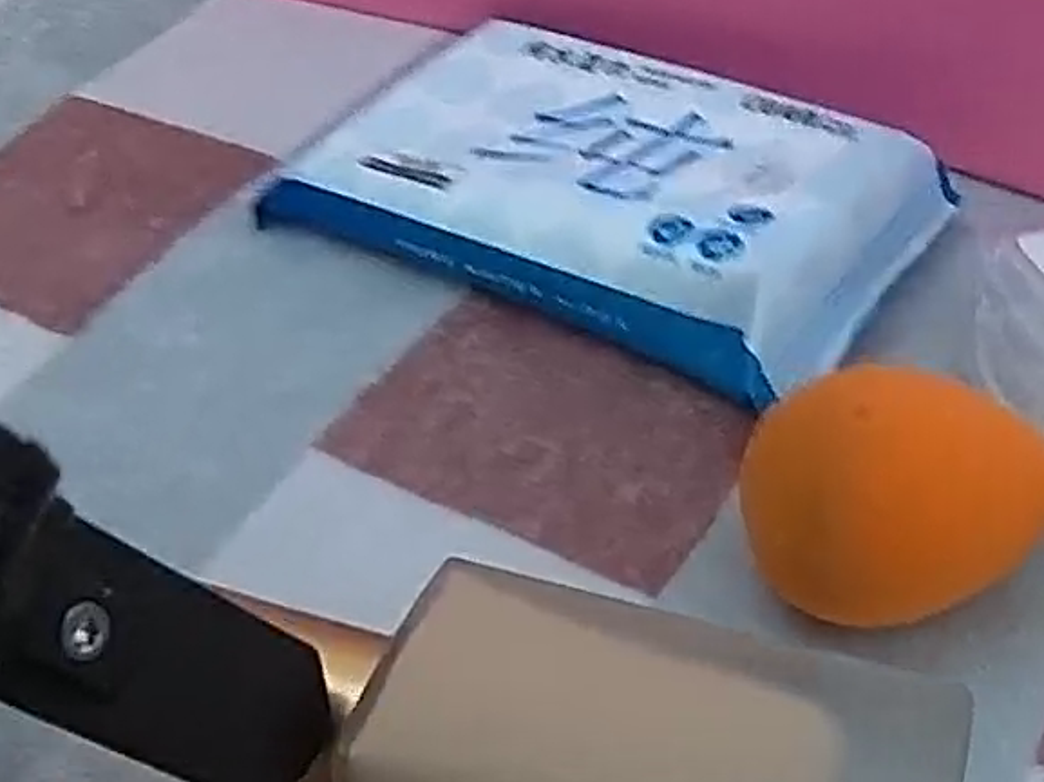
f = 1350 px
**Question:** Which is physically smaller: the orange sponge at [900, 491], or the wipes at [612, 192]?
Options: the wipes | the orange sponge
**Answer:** the orange sponge

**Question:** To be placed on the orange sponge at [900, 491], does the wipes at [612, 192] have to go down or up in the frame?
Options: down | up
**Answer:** down

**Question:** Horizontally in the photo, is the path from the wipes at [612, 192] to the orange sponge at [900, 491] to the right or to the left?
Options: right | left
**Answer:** right

